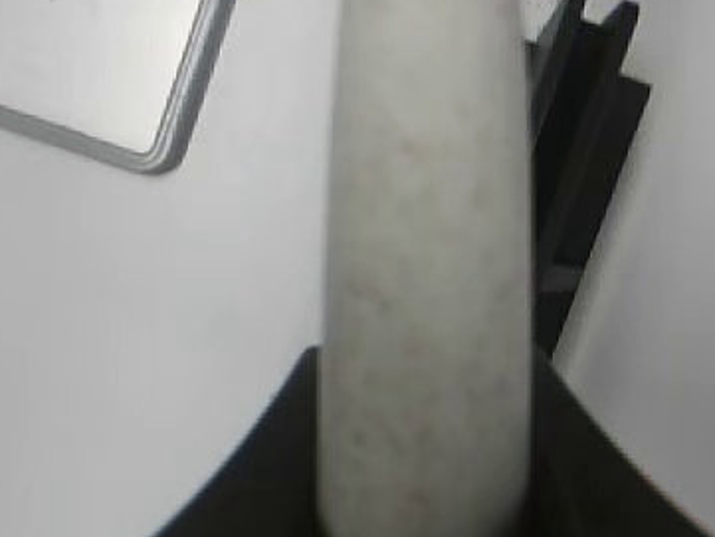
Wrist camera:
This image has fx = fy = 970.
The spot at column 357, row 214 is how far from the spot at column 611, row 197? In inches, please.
~11.7 in

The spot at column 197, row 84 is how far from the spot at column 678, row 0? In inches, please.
~7.4 in

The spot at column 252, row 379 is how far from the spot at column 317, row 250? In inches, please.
~2.2 in

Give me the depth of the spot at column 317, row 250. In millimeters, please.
383 mm, roughly.

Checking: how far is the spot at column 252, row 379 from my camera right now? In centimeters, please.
Maybe 39.0 cm.

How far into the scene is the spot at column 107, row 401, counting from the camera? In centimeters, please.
It's roughly 39.6 cm from the lens.

